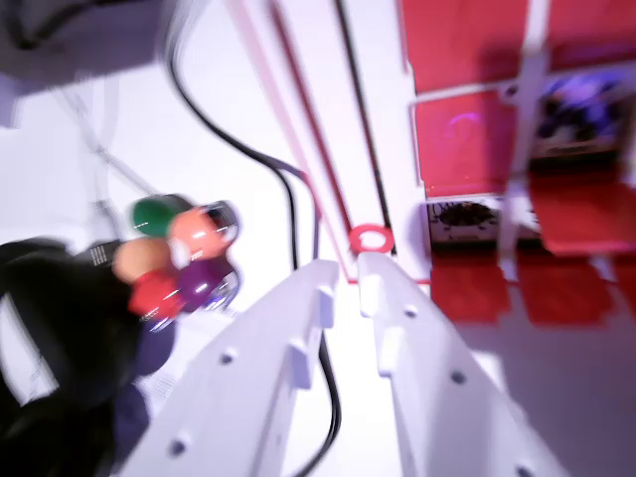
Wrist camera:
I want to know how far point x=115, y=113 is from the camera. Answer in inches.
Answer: 9.4 inches
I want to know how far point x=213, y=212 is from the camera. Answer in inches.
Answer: 7.7 inches
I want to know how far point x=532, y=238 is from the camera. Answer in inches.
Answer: 5.3 inches
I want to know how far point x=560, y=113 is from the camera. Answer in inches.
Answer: 3.9 inches
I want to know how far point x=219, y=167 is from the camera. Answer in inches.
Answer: 8.2 inches
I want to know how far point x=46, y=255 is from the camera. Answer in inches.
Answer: 7.7 inches
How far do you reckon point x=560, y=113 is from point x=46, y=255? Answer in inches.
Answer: 9.8 inches
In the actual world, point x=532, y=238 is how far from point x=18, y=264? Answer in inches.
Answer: 10.0 inches
